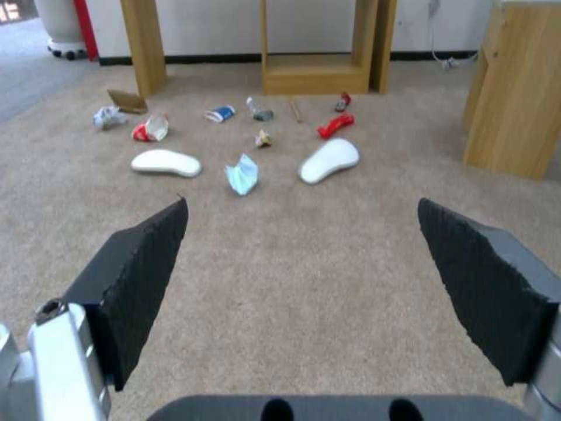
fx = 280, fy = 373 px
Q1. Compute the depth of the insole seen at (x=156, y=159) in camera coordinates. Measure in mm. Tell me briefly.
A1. The insole seen at (x=156, y=159) sits 1002 mm from the camera.

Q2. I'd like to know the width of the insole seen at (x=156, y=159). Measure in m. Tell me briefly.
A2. The width of the insole seen at (x=156, y=159) is 0.077 m.

